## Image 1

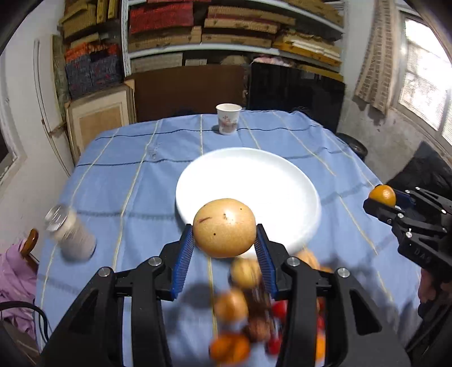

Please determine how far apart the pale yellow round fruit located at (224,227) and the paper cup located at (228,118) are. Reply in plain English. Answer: The pale yellow round fruit located at (224,227) and the paper cup located at (228,118) are 43 cm apart.
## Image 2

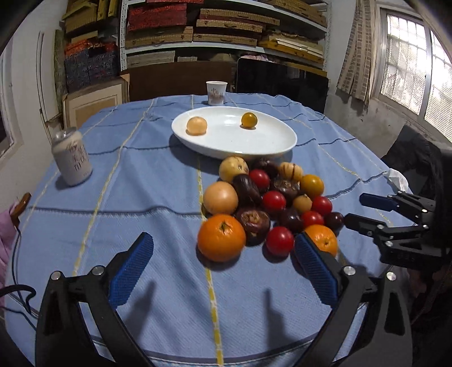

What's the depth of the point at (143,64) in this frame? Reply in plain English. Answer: The range from the camera to the point at (143,64) is 102 cm.
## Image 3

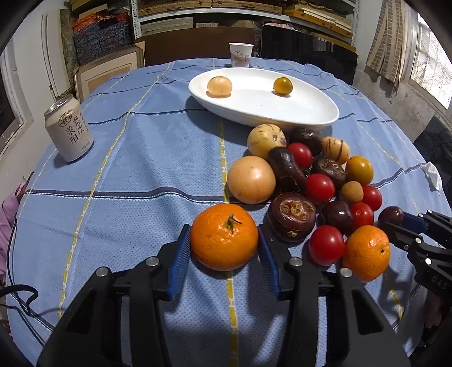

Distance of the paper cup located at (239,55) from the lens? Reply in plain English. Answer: Relative to the camera, the paper cup located at (239,55) sits at a depth of 40 cm.
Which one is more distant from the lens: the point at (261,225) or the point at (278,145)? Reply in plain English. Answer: Out of the point at (261,225) and the point at (278,145), the one further from the camera is the point at (278,145).
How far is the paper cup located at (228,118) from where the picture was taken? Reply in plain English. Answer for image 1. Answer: The estimated depth of the paper cup located at (228,118) from the camera is 47 cm.
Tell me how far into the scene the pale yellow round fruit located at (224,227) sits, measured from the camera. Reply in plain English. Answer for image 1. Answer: The distance from the camera to the pale yellow round fruit located at (224,227) is 10 cm.
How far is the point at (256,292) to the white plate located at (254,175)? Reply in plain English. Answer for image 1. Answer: In the real scene, the point at (256,292) and the white plate located at (254,175) are separated by 24 cm, point to point.
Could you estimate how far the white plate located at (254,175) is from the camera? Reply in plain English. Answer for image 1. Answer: The white plate located at (254,175) sits 37 cm from the camera.
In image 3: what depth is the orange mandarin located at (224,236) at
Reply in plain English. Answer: From where the picture was taken, the orange mandarin located at (224,236) is about 10 cm away.
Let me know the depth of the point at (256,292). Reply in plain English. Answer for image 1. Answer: The distance between the lens and the point at (256,292) is 17 cm.
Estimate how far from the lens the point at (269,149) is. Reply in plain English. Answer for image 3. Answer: The point at (269,149) lies at roughly 16 cm from the camera.
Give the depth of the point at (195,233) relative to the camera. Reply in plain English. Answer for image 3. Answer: The camera sees the point at (195,233) at a depth of 11 cm.
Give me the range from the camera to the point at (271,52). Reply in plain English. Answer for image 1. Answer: The range from the camera to the point at (271,52) is 104 cm.
